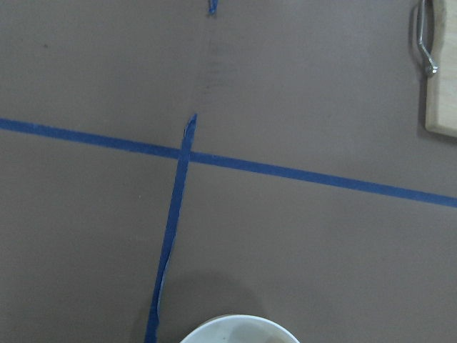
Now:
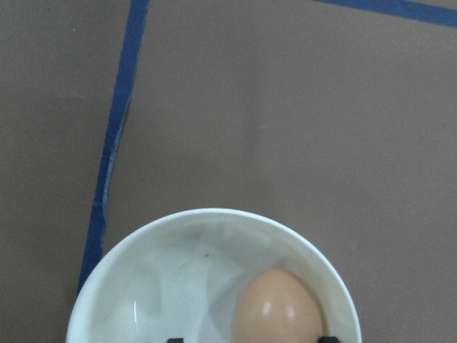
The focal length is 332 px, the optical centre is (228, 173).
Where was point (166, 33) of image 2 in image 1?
[196, 198]
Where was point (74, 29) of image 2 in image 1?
[139, 196]
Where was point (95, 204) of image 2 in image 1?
[152, 308]
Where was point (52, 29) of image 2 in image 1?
[125, 196]
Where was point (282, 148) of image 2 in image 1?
[267, 266]
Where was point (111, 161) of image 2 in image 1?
[162, 279]
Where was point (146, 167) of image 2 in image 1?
[185, 282]
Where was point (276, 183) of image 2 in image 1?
[265, 288]
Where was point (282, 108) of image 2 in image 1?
[266, 242]
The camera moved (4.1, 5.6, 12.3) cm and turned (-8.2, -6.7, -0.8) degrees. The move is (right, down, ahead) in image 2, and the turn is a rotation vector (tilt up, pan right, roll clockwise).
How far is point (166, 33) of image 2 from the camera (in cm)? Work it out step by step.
In image 1: (196, 198)
Lens distortion: small
With the camera's turn undone = (196, 198) rotated by (8.2, 6.7, 0.8) degrees = (235, 150)
Shift in y = 150 - 33 = 117 px
Pixels from centre = 150 - 173 = -23 px
Depth = (focal length * move down - pixels from centre * move ahead) / shift = (332 * 5.6 - (-23) * 12.3) / 117 = (1859.2 - (-282.9)) / 117 = 2142.1 / 117 = 18.3 cm
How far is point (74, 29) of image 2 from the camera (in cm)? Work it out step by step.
In image 1: (139, 196)
Lens distortion: small
With the camera's turn undone = (139, 196) rotated by (8.2, 6.7, 0.8) degrees = (180, 147)
Shift in y = 147 - 29 = 118 px
Pixels from centre = 147 - 173 = -26 px
Depth = (focal length * move down - pixels from centre * move ahead) / shift = (332 * 5.6 - (-26) * 12.3) / 118 = (1859.2 - (-319.8)) / 118 = 2179 / 118 = 18.5 cm
